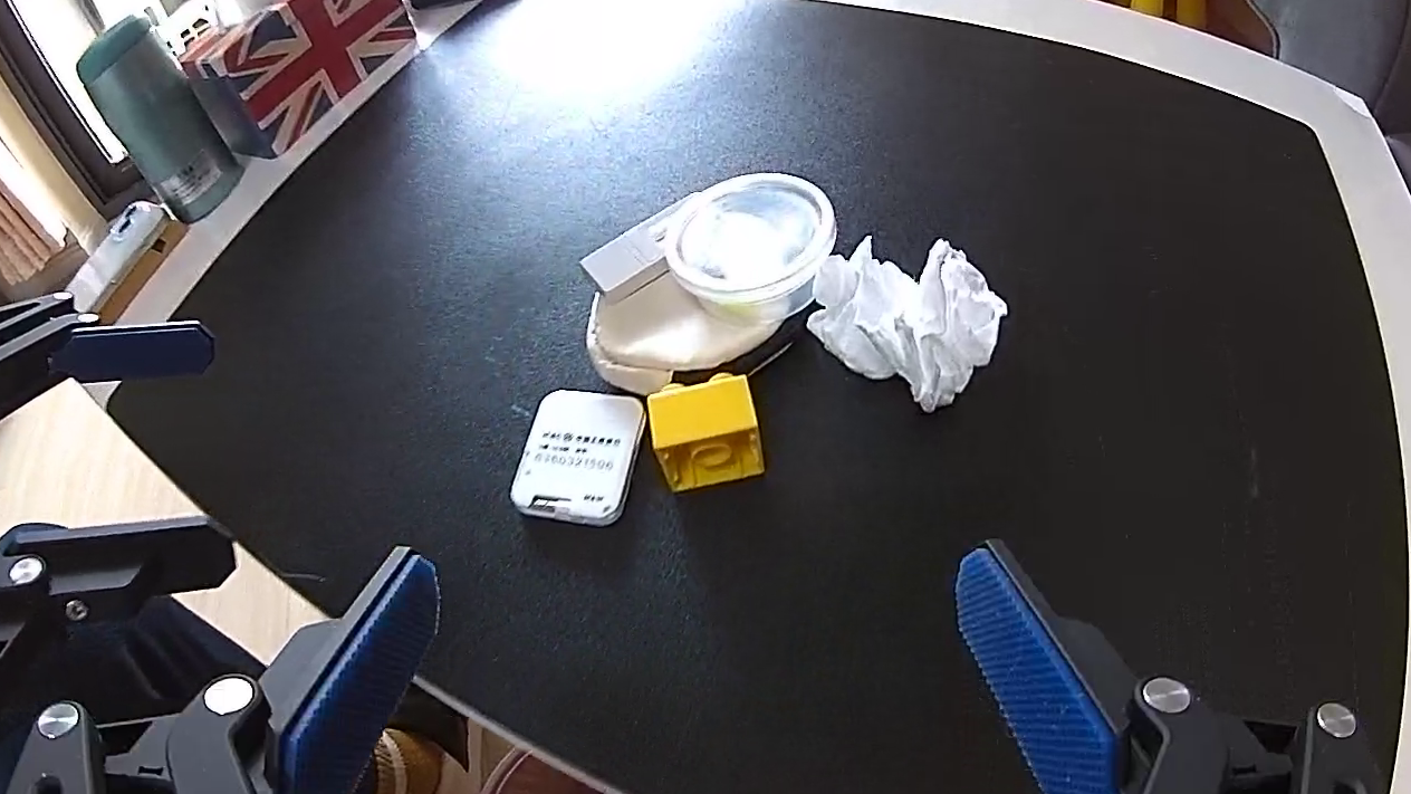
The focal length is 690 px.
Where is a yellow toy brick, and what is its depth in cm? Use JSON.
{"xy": [708, 436], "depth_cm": 20.0}
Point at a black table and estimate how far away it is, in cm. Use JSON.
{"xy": [1085, 149], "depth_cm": 29.3}
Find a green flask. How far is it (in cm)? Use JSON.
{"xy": [153, 121], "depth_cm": 33.4}
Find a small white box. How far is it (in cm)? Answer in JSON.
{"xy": [627, 257], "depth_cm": 25.5}
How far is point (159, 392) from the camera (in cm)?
29.9
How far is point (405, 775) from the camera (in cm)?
45.9
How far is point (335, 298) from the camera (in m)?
0.31
